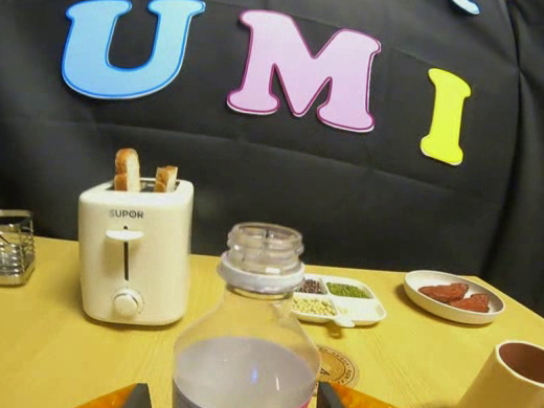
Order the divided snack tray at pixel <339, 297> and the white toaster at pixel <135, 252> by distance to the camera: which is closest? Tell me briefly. It's the white toaster.
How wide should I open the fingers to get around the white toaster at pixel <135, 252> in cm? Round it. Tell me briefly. Approximately 12 cm.
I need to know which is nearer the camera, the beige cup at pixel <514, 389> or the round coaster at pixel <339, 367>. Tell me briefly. The beige cup is closest.
